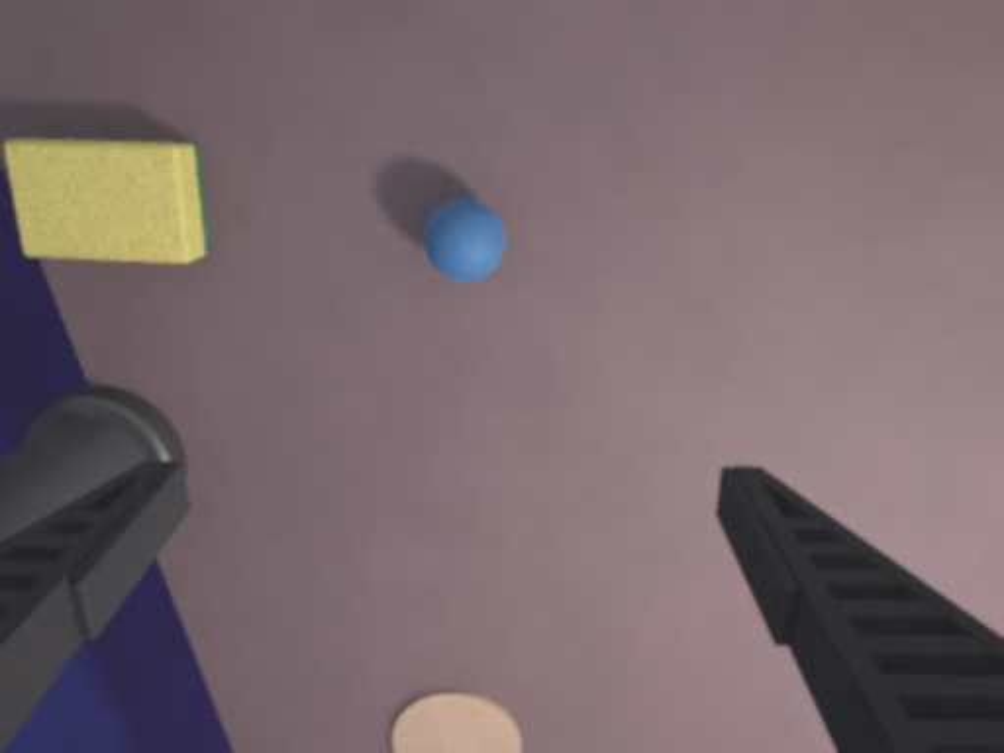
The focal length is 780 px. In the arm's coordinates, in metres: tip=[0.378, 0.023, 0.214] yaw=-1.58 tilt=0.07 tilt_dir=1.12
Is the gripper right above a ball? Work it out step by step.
Ball: at (463, 240)
Going straight down, the gripper lands at: (530, 225)
Error right in the picture ~ -0.030 m
Error up in the picture ~ 0.000 m
Picture right, in the arm's axes = (cos(yaw), sin(yaw)) = (cos(-1.58), sin(-1.58)) = (-0.009, -1.000)
Picture up, in the arm's axes = (-sin(yaw), cos(yaw)) = (1.000, -0.009)
Move = error right * picture right + error up * picture up = -0.030 * (-0.009, -1.000) + 0.000 * (1.000, -0.009) = (0.000, 0.030) m
Target = tip + move = (0.378, 0.023) + (0.000, 0.030) = (0.378, 0.053) m
Distance to move = sqrt(0.000**2 + 0.030**2) = 0.030 m
Lined up (within 0.02 m)? 0.030 >= 0.02, so no
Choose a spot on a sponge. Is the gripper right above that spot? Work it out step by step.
Sponge: at (108, 199)
Going straight down, the gripper lands at: (530, 225)
Error right in the picture ~ -0.207 m
Error up in the picture ~ 0.015 m
Picture right, in the arm's axes = (cos(yaw), sin(yaw)) = (cos(-1.58), sin(-1.58)) = (-0.009, -1.000)
Picture up, in the arm's axes = (-sin(yaw), cos(yaw)) = (1.000, -0.009)
Move = error right * picture right + error up * picture up = -0.207 * (-0.009, -1.000) + 0.015 * (1.000, -0.009) = (0.017, 0.207) m
Target = tip + move = (0.378, 0.023) + (0.017, 0.207) = (0.395, 0.230) m
Distance to move = sqrt(0.017**2 + 0.207**2) = 0.208 m
Lined up (within 0.02 m)? 0.208 >= 0.02, so no
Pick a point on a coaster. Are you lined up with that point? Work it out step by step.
Coaster: at (455, 726)
Going straight down, the gripper lands at: (530, 225)
Error right in the picture ~ -0.045 m
Error up in the picture ~ -0.324 m
Picture right, in the arm's axes = (cos(yaw), sin(yaw)) = (cos(-1.58), sin(-1.58)) = (-0.009, -1.000)
Picture up, in the arm's axes = (-sin(yaw), cos(yaw)) = (1.000, -0.009)
Move = error right * picture right + error up * picture up = -0.045 * (-0.009, -1.000) + (-0.324) * (1.000, -0.009) = (-0.324, 0.048) m
Target = tip + move = (0.378, 0.023) + (-0.324, 0.048) = (0.054, 0.071) m
Distance to move = sqrt((-0.324)**2 + 0.048**2) = 0.328 m
Lined up (within 0.02 m)? 0.328 >= 0.02, so no
